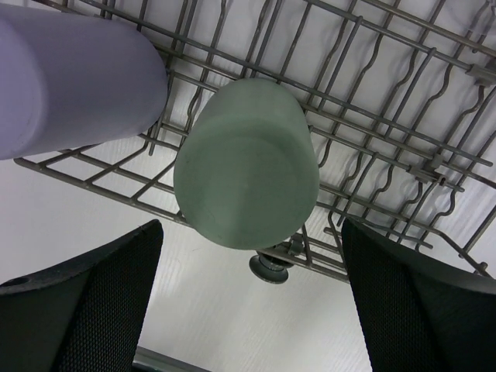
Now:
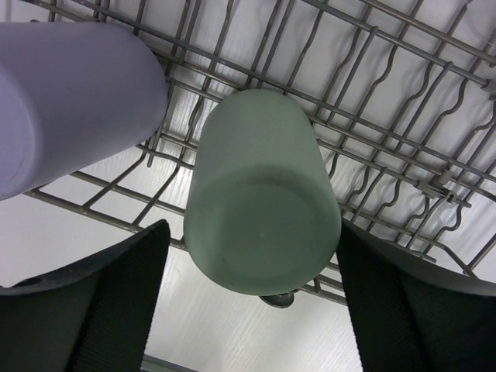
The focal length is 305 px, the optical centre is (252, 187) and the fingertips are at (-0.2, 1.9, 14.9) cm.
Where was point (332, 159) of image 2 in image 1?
[325, 146]
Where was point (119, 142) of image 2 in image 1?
[120, 124]
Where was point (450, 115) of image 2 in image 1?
[437, 99]
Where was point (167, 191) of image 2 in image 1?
[166, 175]
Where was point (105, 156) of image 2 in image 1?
[108, 133]
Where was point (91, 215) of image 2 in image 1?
[92, 190]
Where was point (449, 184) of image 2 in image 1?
[442, 169]
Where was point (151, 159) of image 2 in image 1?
[152, 147]
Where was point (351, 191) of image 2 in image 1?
[345, 177]
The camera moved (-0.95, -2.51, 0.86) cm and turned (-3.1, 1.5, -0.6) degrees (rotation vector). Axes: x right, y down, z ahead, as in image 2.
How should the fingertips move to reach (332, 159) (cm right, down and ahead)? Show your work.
Same point in image 1: (325, 146)
Lens distortion: small
With the camera's turn undone = (325, 146) rotated by (3.1, -1.5, 0.6) degrees = (318, 130)
Shift in y = 130 - 159 = -29 px
Pixels from centre = 130 - 187 = -57 px
Depth = (focal length * move down - pixels from centre * move ahead) / shift = (305 * (-2.51) - (-57) * 0.86) / (-29) = (-765.55 - (-49.02)) / (-29) = -716.53 / (-29) = 24.7 cm
Right of the camera = (x - centre x) * depth / focal length = (332 - 252) * 24.7 / 305 = 6.5 cm
Down from the camera = (y - centre y) * depth / focal length = (159 - 187) * 24.7 / 305 = -2.3 cm
From the fingertips = (right, down, depth) - fingertips = (6.5, -2.3, 24.7) - (-0.2, 1.9, 14.9) = (6.7, -4.2, 9.8) cm
Would the fingertips close on that exact spot? no
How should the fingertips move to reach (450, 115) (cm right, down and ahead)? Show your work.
Same point in image 1: (437, 99)
Lens distortion: small
With the camera's turn undone = (437, 99) rotated by (3.1, -1.5, 0.6) degrees = (430, 84)
Shift in y = 84 - 115 = -31 px
Pixels from centre = 84 - 187 = -103 px
Depth = (focal length * move down - pixels from centre * move ahead) / shift = (305 * (-2.51) - (-103) * 0.86) / (-31) = (-765.55 - (-88.58)) / (-31) = -676.97 / (-31) = 21.8 cm
Right of the camera ~ 14.4 cm
Down from the camera ~ -5.2 cm
From the fingertips = (right, down, depth) - fingertips = (14.4, -5.2, 21.8) - (-0.2, 1.9, 14.9) = (14.6, -7.1, 6.9) cm
Would the fingertips close on that exact spot? no
